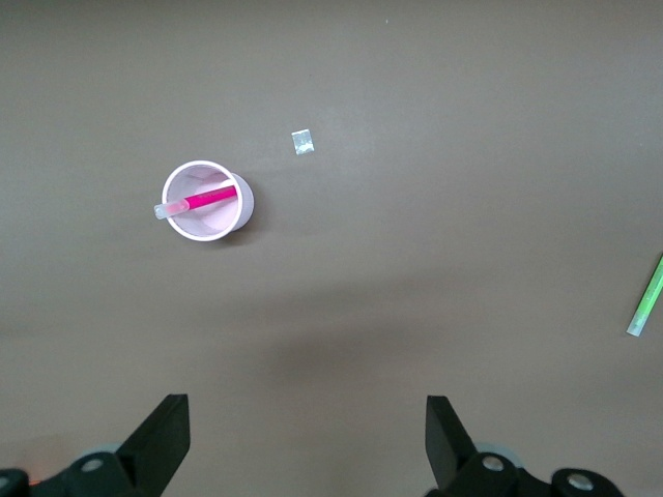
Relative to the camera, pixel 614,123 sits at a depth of 0.539 metres.
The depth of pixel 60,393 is 0.570 metres.
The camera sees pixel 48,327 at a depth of 0.557 metres.
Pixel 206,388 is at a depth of 0.574 metres.
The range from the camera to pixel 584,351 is 0.580 metres.
